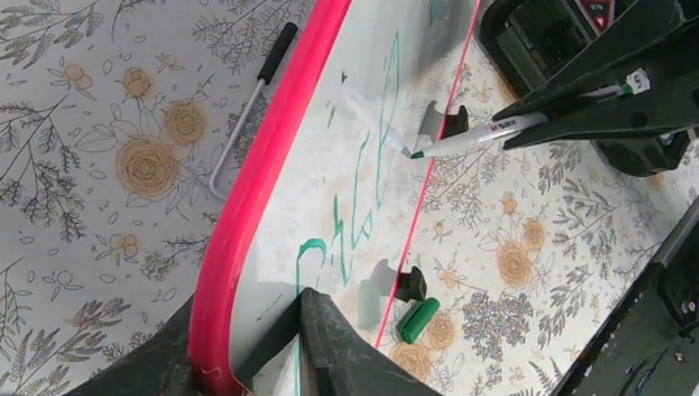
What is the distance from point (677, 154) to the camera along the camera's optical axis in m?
0.602

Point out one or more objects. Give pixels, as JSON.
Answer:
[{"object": "thin black-tipped pen", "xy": [277, 54]}]

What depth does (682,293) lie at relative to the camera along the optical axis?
0.629 m

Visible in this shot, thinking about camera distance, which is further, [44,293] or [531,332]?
[531,332]

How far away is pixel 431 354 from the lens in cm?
43.5

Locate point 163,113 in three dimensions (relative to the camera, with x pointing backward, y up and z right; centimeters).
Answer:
(-35.4, 5.5, -12.0)

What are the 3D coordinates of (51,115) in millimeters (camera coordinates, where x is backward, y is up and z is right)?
(-313, 50, -176)

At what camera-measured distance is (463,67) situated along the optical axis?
0.533m

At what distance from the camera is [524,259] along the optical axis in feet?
1.705

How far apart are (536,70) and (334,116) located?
467 millimetres

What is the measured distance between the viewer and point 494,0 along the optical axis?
1.860 feet

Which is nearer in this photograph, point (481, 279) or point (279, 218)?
point (279, 218)

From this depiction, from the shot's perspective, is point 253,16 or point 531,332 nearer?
point 253,16

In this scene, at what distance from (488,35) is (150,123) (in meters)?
0.337

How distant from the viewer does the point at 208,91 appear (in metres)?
0.376

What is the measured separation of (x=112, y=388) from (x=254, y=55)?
13.99 inches

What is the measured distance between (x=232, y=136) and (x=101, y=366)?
17.1 centimetres

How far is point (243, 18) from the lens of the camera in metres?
0.406
